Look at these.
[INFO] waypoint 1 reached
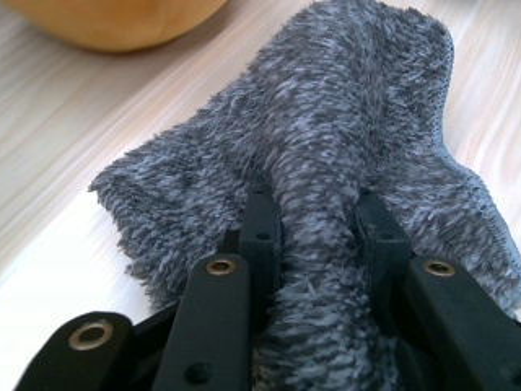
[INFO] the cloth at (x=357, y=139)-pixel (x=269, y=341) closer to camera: pixel (x=269, y=341)
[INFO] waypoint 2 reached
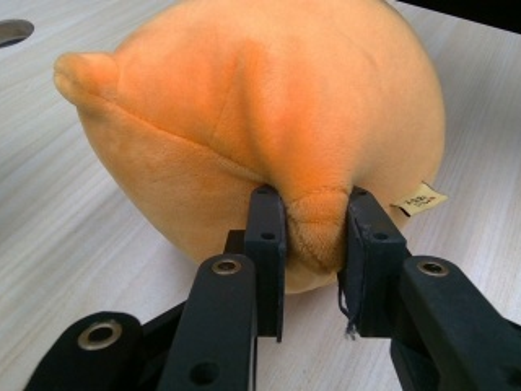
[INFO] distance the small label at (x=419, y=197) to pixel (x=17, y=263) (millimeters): 188
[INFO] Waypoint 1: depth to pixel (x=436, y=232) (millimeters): 99
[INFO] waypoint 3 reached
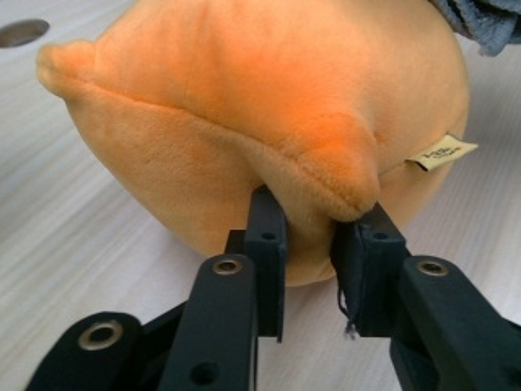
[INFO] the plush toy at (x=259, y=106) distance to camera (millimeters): 96
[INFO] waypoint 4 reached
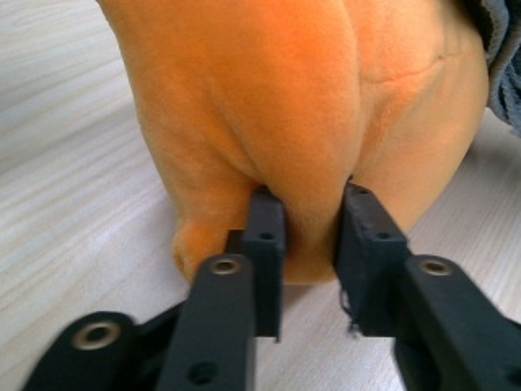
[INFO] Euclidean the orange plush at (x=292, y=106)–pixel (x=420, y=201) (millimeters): 66
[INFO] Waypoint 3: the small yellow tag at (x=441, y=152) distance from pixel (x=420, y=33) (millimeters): 41
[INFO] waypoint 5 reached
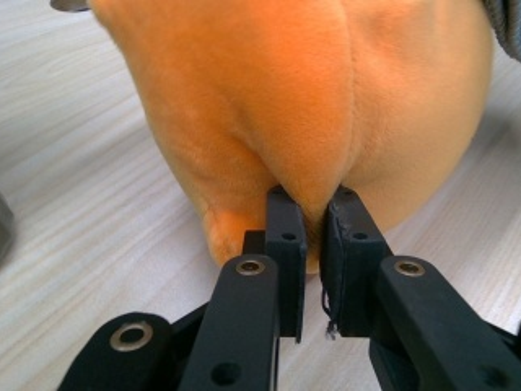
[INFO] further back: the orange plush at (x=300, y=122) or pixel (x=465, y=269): pixel (x=465, y=269)
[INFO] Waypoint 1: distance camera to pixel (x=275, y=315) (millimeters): 78
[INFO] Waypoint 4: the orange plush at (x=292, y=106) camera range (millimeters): 76
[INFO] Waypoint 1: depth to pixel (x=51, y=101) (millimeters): 168
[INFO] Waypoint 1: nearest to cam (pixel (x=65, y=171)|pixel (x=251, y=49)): pixel (x=65, y=171)
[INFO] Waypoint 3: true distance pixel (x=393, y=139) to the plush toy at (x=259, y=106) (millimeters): 38
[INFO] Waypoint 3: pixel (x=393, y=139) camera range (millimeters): 96
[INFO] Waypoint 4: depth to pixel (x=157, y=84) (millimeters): 81
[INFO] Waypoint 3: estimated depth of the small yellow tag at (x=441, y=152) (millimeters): 109
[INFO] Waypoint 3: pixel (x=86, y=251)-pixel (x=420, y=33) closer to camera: pixel (x=420, y=33)
